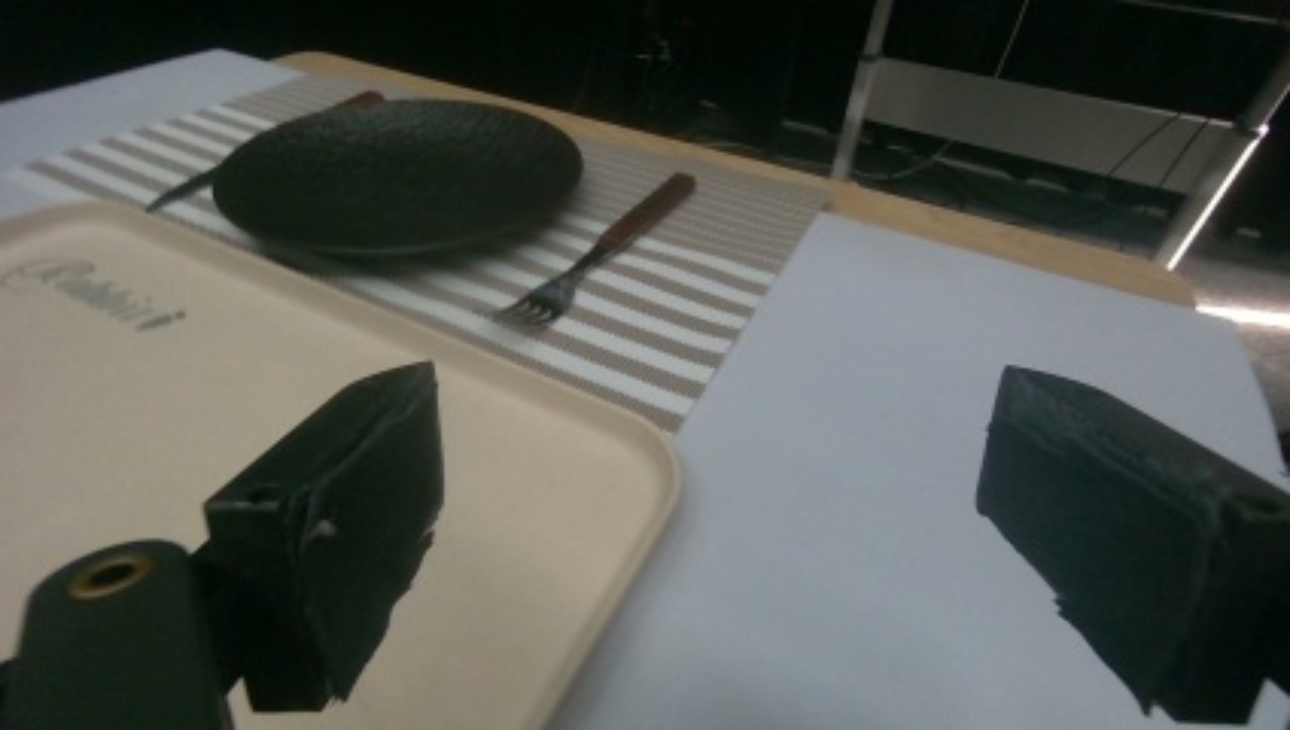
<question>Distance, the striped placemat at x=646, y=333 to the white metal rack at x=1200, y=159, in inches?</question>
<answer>About 63.3 inches, straight-line.</answer>
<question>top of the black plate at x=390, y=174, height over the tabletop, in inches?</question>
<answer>Its top is 0.8 inches up.</answer>
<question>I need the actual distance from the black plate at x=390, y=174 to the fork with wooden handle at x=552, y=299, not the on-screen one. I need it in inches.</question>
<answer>6.6 inches</answer>
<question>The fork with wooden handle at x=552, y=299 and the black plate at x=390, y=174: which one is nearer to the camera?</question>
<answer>Should be the fork with wooden handle.</answer>
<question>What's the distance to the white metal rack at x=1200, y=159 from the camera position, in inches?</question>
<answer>Around 53.7 inches.</answer>
